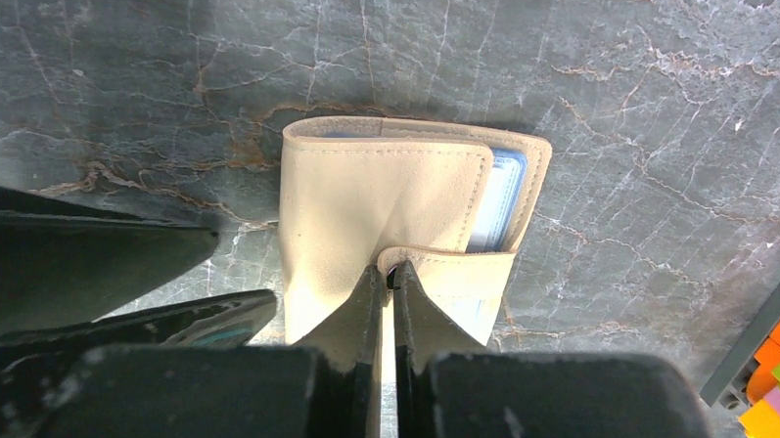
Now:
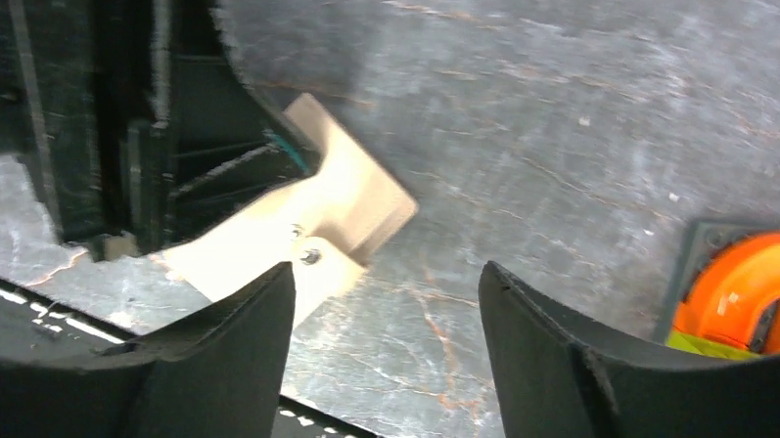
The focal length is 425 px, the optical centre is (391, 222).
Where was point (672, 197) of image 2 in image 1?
out of view
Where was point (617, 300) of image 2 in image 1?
[711, 313]
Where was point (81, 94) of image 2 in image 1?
moved
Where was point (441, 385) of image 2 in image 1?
hidden
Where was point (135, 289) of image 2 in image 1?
hidden
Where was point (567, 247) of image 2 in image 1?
[673, 270]
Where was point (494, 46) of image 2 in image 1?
[646, 28]
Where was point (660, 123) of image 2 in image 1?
out of view
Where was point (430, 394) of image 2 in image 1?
hidden
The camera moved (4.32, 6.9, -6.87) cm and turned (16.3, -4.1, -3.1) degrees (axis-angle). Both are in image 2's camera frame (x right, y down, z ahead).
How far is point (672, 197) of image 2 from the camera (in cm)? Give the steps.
In image 1: out of view, so can't triangulate
Estimated depth ≈ 23.9 cm
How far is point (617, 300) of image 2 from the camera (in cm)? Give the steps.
In image 1: (711, 313)
Lens distortion: small
Without the rotation = (711, 313) rotated by (-16.3, 4.1, 3.1) degrees = (796, 485)
Parallax in y = 485 - 300 = 185 px
Pixels from centre = 485 - 222 = 263 px
Depth = (focal length * move down - pixels from centre * move ahead) / parallax = (425 * 6.9 - 263 * (-6.87)) / 185 = (2932.5 - (-1806.81)) / 185 = 4739.31 / 185 = 25.6 cm
